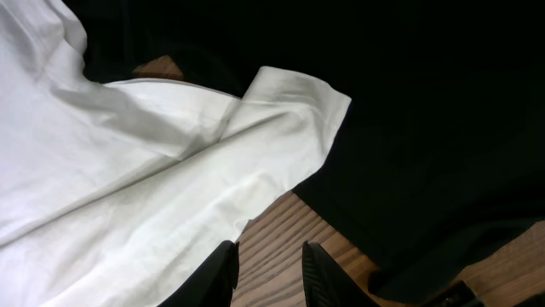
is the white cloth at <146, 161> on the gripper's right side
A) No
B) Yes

A)

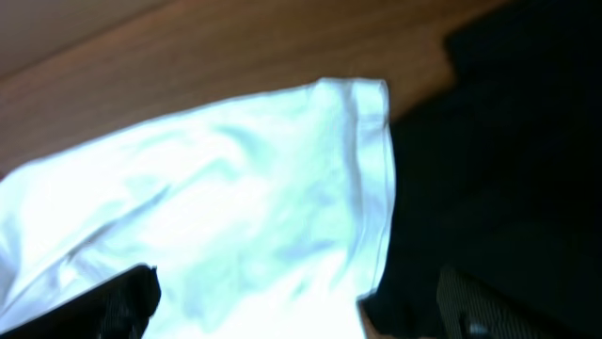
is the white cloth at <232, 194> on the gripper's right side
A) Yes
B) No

B)

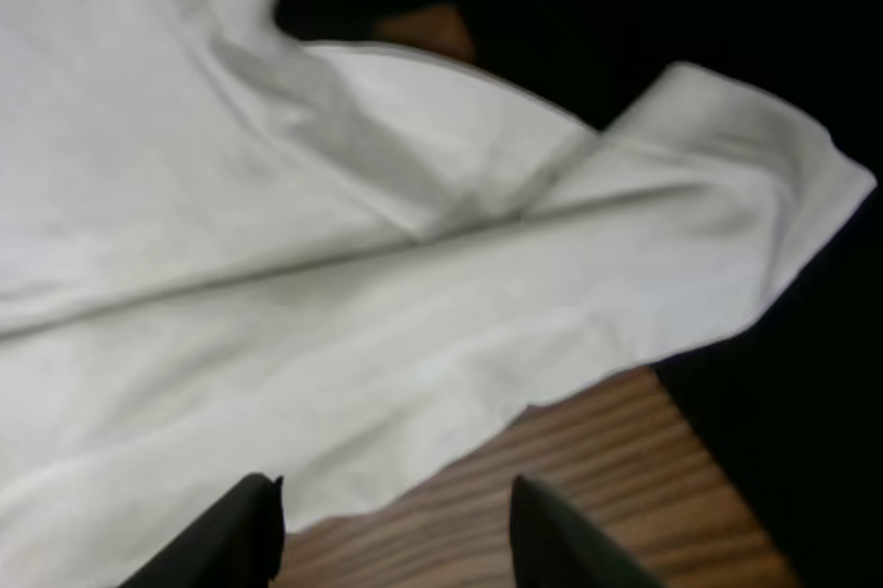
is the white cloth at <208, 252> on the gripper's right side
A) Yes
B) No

B)

